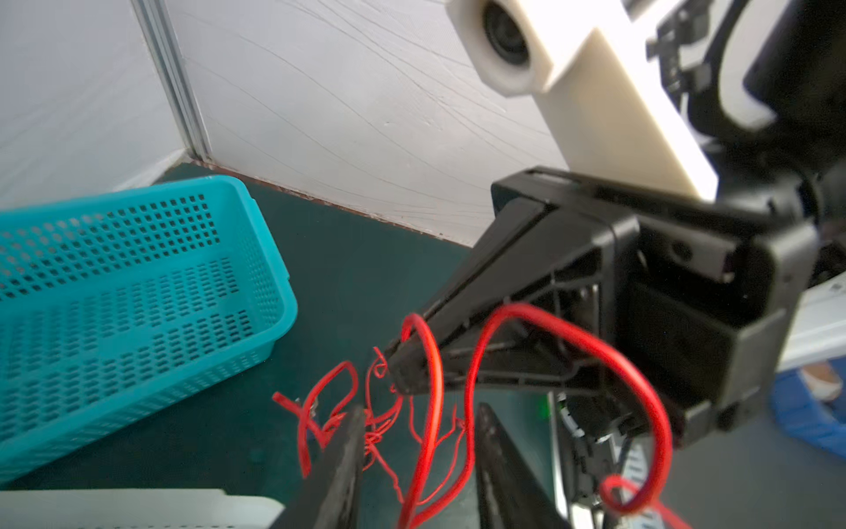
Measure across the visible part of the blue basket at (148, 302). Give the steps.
True span: about 24.7 cm
Edges: (113, 194), (151, 412)
Span in pixels = sqrt((151 - 113)^2 + (412 - 194)^2) = 221 px
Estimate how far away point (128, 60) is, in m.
0.465
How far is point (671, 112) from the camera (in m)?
0.082
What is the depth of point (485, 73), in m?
0.093
